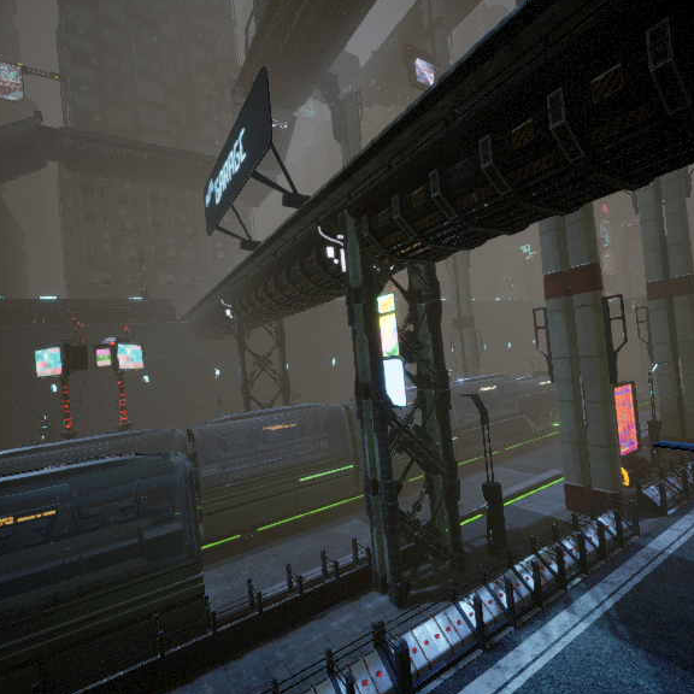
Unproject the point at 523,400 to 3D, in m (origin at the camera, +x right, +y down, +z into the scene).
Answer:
(13.71, 4.16, 29.35)

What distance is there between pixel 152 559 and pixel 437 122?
14808 mm

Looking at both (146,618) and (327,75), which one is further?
(327,75)

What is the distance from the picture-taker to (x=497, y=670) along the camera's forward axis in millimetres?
8577

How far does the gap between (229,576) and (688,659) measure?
14828 mm

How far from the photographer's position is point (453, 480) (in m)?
12.4

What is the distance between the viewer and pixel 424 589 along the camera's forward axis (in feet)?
38.8

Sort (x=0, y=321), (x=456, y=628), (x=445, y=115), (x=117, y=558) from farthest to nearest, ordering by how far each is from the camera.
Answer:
(x=0, y=321)
(x=117, y=558)
(x=456, y=628)
(x=445, y=115)

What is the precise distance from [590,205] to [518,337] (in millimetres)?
46519

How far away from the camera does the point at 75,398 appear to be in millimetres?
29963

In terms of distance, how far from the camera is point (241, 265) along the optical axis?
58.9 ft

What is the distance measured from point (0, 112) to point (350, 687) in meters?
104

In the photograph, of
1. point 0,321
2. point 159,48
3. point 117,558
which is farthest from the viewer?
point 159,48

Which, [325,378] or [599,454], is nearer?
[599,454]

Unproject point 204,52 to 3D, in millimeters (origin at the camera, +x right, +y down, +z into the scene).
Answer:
(-16872, -34994, 46891)

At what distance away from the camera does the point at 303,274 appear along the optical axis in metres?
14.2

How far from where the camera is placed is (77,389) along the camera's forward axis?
30.1 meters

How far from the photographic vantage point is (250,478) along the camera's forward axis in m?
20.1

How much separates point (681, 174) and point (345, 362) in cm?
3055

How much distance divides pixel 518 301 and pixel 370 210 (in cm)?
5621

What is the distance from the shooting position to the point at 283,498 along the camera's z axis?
19.2 metres

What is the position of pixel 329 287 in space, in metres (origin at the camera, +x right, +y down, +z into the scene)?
(-0.64, -2.29, 14.91)

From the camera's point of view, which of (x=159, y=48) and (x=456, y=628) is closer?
(x=456, y=628)
